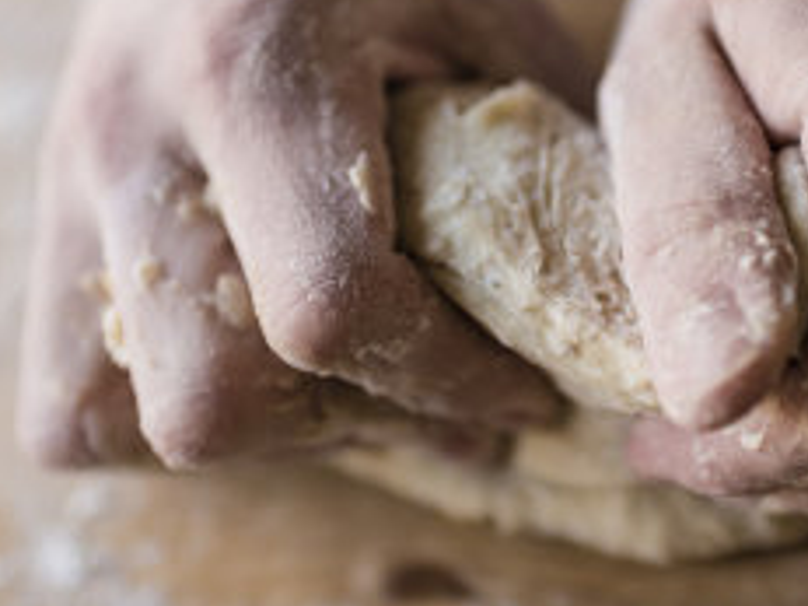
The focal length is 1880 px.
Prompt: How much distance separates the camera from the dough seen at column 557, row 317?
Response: about 32.0 cm

